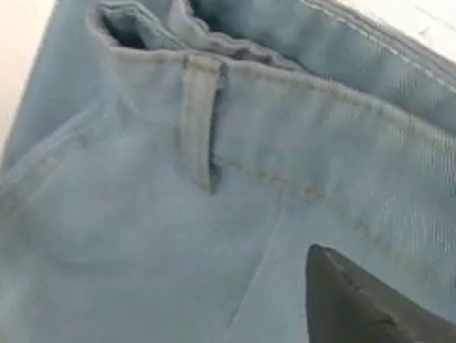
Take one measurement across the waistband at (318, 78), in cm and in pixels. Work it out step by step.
Actual span ~ 6.6 cm
Edge pixels: (264, 181), (354, 11)
Span in pixels = sqrt((354 - 264)**2 + (181 - 11)**2) = 192 px
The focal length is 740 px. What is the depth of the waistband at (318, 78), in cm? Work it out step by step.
Depth = focal length * actual span / span in pixels = 740 * 6.6 / 192 = 25.4 cm
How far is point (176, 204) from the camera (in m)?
0.29
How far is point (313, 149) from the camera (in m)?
0.25
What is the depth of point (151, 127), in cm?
29.2
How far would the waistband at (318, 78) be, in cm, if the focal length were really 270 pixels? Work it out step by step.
Depth = focal length * actual span / span in pixels = 270 * 6.6 / 192 = 9.3 cm
